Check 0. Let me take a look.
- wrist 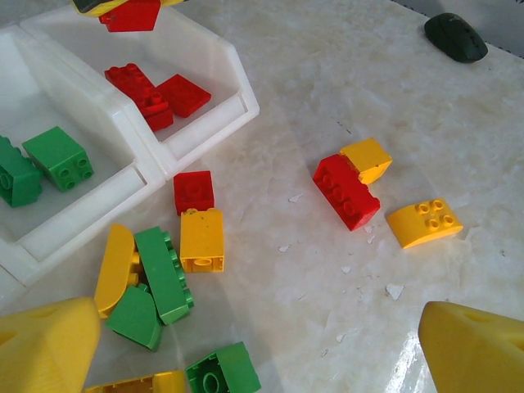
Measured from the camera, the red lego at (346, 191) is 27.8 centimetres away.
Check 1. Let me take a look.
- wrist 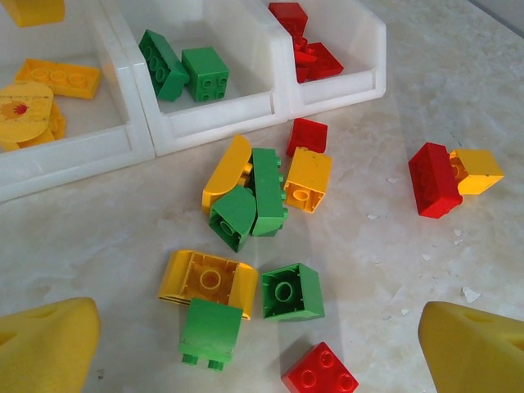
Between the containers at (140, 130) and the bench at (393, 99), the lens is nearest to the containers.
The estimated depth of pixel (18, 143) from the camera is 22.3 centimetres.
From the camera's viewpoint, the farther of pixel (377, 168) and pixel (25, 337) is pixel (377, 168).
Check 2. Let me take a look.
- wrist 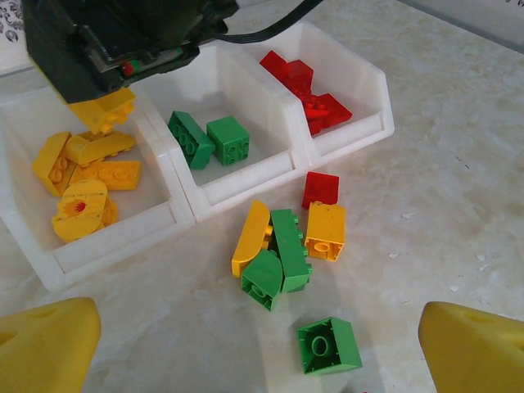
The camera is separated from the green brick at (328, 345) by 22.1 centimetres.
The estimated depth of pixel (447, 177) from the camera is 35.6 centimetres.
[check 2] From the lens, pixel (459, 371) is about 7.7 centimetres away.
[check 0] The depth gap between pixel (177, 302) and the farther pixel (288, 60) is 20.4 centimetres.
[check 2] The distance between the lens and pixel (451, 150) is 38.3 centimetres.
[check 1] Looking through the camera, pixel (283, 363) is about 20.9 centimetres away.
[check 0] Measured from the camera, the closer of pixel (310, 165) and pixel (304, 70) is pixel (310, 165).
